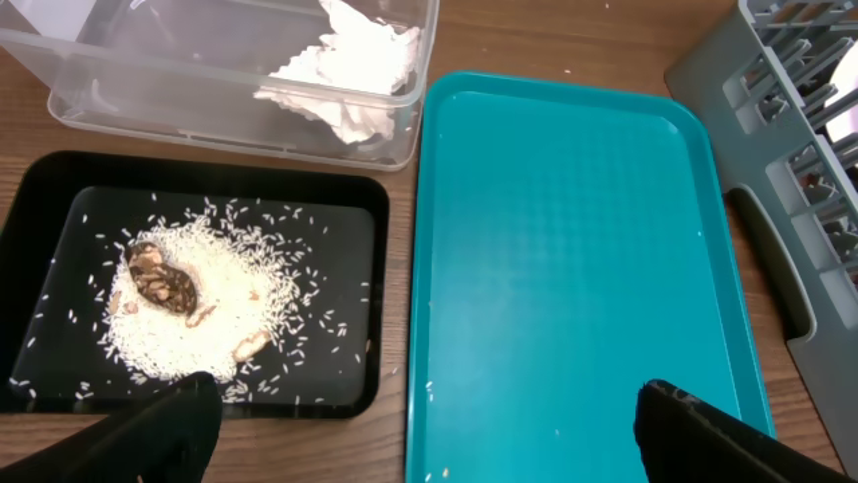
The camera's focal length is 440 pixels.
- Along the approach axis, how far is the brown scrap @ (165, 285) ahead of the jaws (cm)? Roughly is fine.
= 20
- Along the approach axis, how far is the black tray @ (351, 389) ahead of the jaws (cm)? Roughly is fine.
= 18
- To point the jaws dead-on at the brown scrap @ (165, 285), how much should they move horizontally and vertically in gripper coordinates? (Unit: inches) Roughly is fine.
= left: 8, down: 4
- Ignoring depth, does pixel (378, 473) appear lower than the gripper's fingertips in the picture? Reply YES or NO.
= YES
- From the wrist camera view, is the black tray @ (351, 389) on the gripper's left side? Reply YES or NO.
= YES
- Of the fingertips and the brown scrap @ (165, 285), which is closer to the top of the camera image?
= the brown scrap @ (165, 285)
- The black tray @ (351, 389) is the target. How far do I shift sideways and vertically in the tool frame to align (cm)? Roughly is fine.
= left: 6, down: 17
